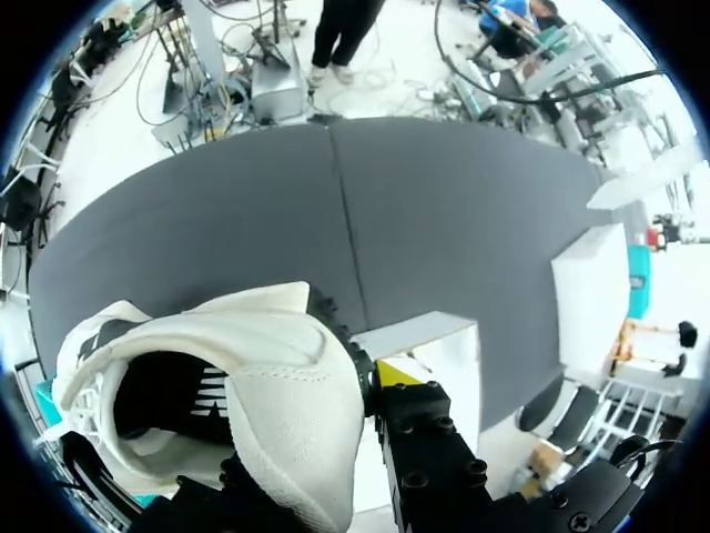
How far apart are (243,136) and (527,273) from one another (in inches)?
23.93

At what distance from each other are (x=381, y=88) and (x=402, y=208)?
135.0 cm

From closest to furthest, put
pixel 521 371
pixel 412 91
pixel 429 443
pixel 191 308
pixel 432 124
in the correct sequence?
pixel 429 443
pixel 191 308
pixel 432 124
pixel 521 371
pixel 412 91

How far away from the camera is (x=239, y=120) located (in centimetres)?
85.9

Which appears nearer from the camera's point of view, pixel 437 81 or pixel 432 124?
pixel 432 124

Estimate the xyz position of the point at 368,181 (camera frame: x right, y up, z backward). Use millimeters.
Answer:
(19, 142, -345)

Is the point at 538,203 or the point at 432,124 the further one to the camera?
the point at 538,203

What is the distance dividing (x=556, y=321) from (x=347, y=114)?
135.9 centimetres

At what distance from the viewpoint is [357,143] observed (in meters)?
0.343

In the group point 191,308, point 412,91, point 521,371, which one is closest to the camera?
point 191,308

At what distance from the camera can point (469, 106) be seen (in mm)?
1150

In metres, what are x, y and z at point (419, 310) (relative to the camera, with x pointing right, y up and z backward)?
(0.099, -0.058, -0.356)

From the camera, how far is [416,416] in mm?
75

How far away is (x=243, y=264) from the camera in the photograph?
309 millimetres

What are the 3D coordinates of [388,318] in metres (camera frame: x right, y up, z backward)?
(0.048, -0.068, -0.347)

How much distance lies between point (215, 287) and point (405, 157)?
36.7 centimetres

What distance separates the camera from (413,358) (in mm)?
251

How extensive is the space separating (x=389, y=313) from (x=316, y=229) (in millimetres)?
165

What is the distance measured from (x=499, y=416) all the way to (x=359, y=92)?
165.1 cm

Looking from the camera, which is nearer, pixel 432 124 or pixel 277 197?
pixel 277 197

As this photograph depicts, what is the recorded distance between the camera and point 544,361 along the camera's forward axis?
0.424 m

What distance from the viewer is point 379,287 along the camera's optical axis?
1.132 ft

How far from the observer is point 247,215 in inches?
12.25
